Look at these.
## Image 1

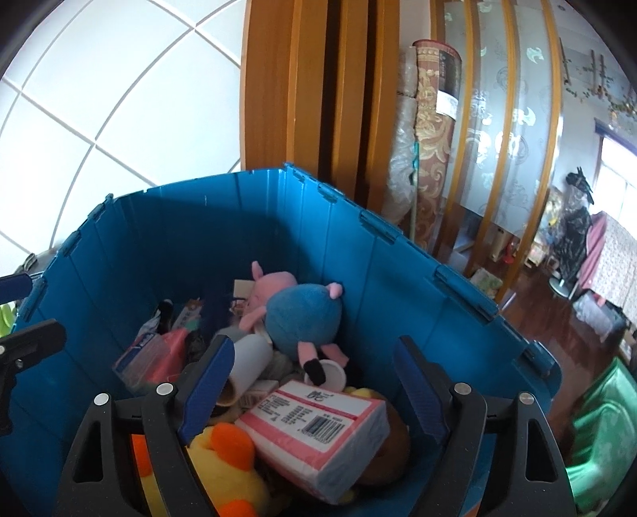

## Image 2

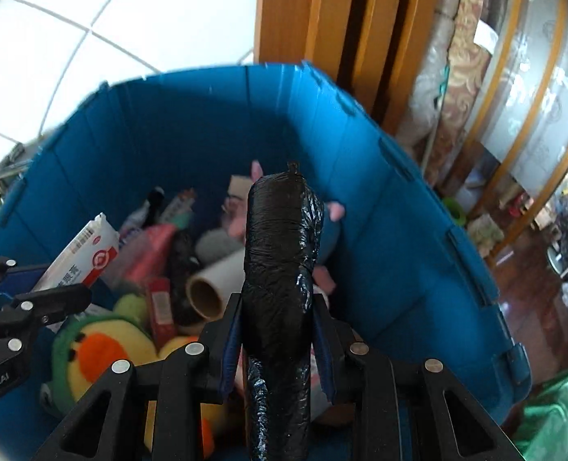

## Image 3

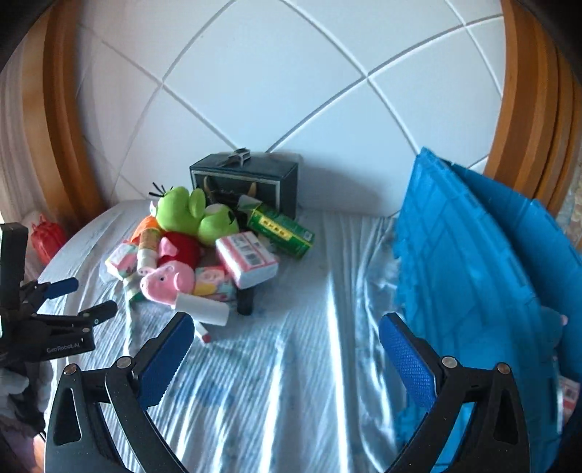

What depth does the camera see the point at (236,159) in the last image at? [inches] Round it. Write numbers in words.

twenty-one inches

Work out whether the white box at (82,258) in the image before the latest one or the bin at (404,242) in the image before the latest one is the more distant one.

the bin

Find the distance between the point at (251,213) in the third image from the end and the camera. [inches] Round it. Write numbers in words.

twenty inches

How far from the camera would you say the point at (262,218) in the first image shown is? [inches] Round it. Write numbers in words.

twenty inches

